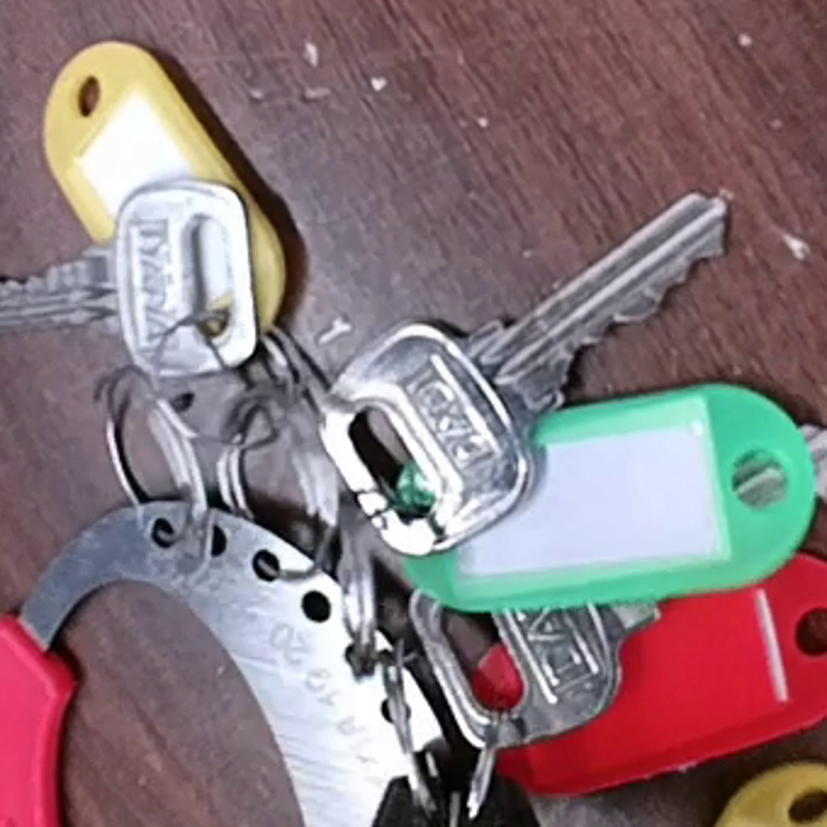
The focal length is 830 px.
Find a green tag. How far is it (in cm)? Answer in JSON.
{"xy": [636, 514], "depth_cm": 8.7}
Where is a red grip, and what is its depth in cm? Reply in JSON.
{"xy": [25, 689], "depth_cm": 11.2}
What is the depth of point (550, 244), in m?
0.092
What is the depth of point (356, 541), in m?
0.098
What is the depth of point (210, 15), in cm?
9.9
